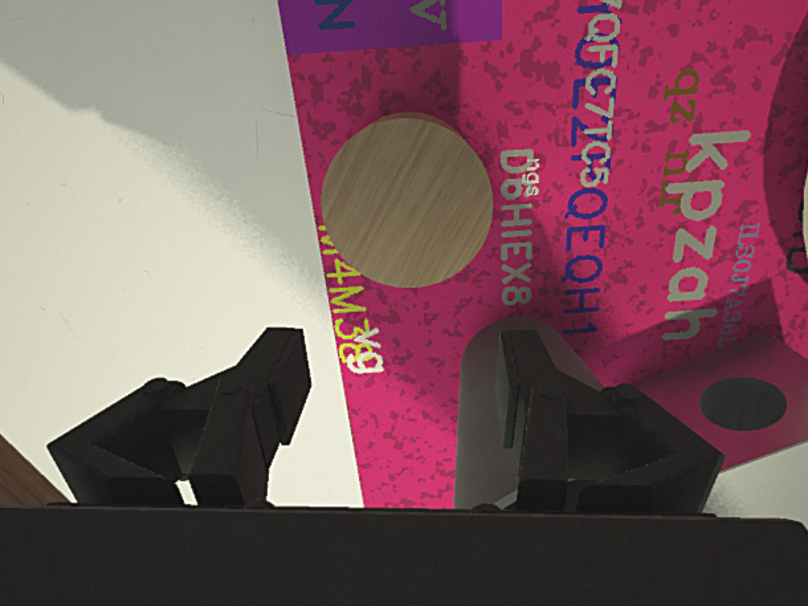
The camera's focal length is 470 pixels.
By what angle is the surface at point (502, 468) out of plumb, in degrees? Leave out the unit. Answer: 6
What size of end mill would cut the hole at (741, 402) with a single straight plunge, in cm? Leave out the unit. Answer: 3
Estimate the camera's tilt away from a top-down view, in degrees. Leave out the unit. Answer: 25
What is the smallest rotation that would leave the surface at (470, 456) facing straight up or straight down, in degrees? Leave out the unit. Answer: 84
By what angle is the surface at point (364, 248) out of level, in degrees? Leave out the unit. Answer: 0
